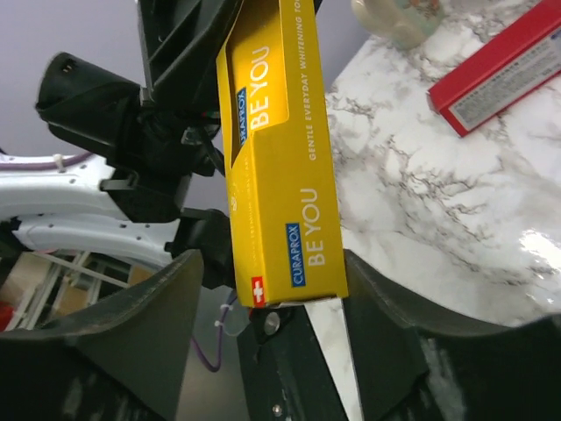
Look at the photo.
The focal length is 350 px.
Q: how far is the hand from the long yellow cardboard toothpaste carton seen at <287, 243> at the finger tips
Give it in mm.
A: 32
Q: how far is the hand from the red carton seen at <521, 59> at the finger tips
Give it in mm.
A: 298
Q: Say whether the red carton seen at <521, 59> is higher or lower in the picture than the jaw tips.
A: higher
